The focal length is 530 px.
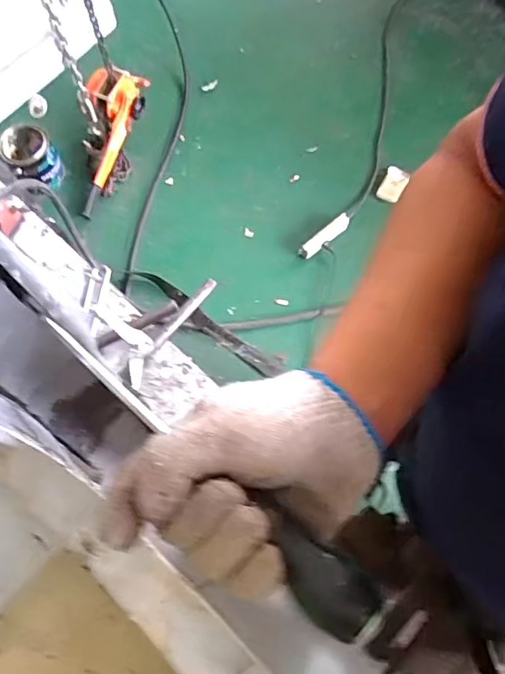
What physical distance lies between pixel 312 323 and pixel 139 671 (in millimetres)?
1144

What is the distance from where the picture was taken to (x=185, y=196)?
1.694 meters

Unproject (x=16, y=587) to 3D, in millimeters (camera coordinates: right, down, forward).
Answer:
(-242, 256, 513)

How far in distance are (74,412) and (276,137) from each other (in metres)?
1.606

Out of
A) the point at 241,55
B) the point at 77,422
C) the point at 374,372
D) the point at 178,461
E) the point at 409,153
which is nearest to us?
the point at 178,461

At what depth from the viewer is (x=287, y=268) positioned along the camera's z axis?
1622mm

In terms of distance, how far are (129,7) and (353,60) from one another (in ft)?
2.537

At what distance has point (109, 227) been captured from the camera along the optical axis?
1722mm

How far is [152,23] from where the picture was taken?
1852 mm

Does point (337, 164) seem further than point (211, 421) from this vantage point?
Yes

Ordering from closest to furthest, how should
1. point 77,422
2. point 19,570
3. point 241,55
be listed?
point 77,422 < point 19,570 < point 241,55

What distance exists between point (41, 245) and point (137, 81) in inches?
37.97

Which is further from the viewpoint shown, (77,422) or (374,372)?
(77,422)

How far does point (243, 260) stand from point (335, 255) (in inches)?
10.98

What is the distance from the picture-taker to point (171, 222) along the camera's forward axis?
163.5 cm

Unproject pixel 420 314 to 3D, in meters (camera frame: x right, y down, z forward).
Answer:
(0.098, -0.012, 0.317)

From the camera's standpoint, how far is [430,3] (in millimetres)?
2097

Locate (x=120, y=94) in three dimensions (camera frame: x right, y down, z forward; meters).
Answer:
(-0.421, -0.759, 1.703)

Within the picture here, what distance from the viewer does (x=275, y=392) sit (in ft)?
0.933

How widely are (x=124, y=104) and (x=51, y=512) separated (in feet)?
5.094

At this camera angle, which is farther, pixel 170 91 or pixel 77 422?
pixel 170 91

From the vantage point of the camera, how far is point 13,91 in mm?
1489

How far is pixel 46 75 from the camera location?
5.035ft
